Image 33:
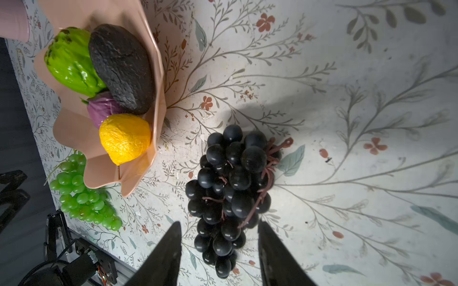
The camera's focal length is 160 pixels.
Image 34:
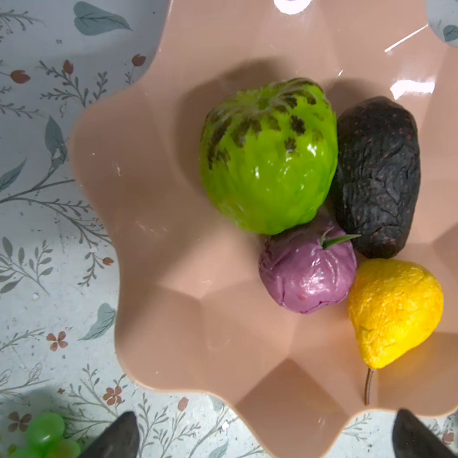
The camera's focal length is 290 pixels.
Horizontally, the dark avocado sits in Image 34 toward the right.
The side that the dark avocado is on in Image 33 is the left.
